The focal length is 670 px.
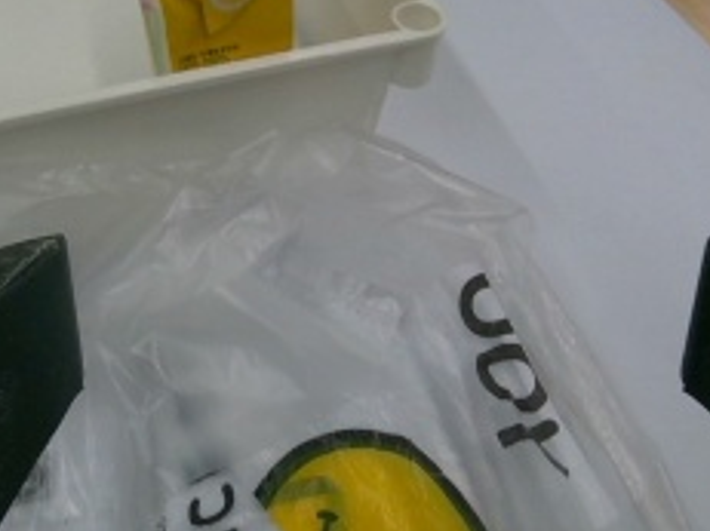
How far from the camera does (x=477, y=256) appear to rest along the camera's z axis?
191 mm

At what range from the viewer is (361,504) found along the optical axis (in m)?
0.21

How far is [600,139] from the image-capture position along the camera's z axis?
30.9 centimetres

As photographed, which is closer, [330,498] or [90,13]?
[330,498]

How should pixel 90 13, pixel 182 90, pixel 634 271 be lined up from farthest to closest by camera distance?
pixel 90 13, pixel 634 271, pixel 182 90

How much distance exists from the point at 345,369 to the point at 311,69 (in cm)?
10.2

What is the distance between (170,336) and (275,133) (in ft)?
0.24

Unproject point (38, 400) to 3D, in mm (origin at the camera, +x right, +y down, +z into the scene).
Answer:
(-38, 16, 80)

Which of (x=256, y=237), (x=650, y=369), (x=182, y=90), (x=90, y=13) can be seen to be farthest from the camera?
(x=90, y=13)

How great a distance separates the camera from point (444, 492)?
0.702ft

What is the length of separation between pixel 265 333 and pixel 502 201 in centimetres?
7.9

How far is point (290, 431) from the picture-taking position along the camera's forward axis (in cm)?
22.1

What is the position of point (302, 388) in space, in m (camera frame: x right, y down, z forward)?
(-0.018, 0.042, 0.228)

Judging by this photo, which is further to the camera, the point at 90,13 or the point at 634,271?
the point at 90,13

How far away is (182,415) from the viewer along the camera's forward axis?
219 mm

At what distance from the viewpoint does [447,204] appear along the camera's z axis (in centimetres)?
18.8

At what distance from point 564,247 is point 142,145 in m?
0.17

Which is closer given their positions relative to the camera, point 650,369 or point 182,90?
point 182,90

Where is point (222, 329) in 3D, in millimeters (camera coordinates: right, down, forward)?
(-38, 18, 192)

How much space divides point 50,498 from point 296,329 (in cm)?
9.0

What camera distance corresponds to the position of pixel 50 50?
12.41 inches

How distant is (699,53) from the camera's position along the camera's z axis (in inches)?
13.70

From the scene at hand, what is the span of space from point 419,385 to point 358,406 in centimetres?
2.3
